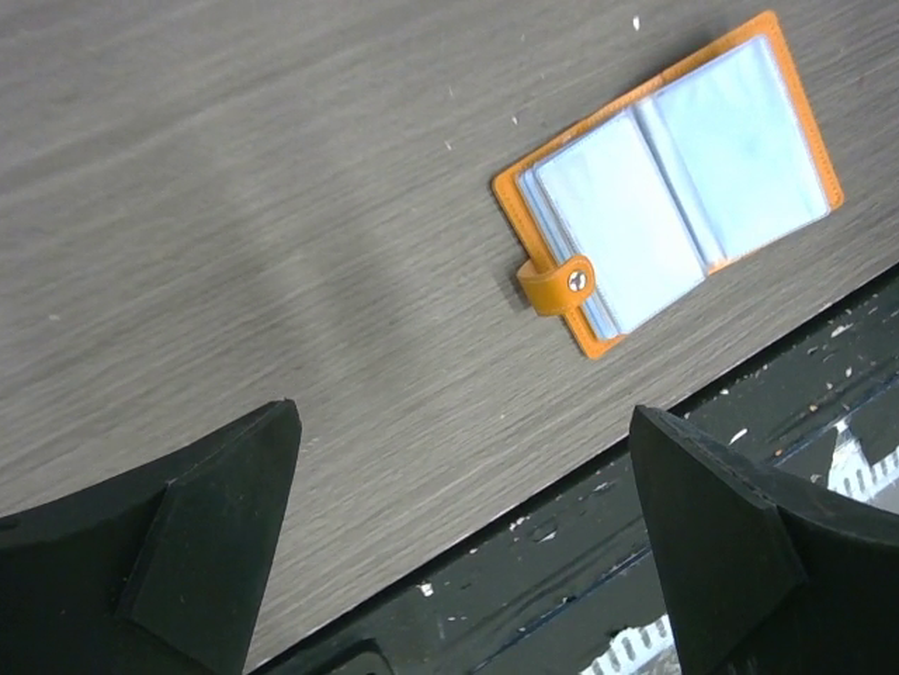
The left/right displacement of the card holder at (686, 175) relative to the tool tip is 11 centimeters to the right.
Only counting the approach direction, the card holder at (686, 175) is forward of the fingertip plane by 17 centimeters.
